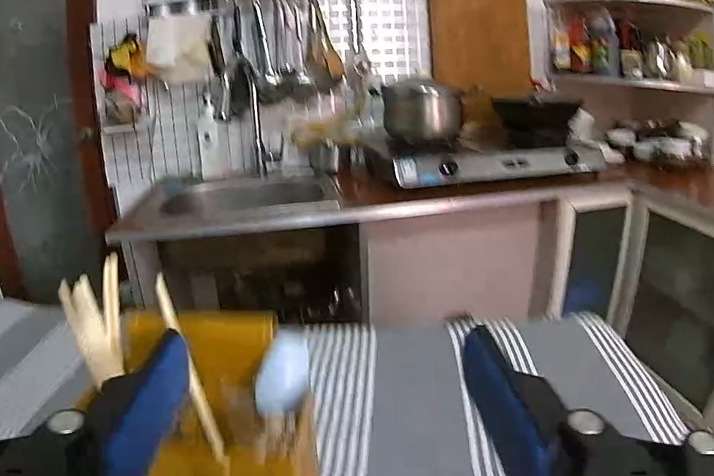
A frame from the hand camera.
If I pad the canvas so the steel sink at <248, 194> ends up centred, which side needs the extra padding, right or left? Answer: left
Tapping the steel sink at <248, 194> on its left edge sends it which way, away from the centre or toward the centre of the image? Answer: toward the centre
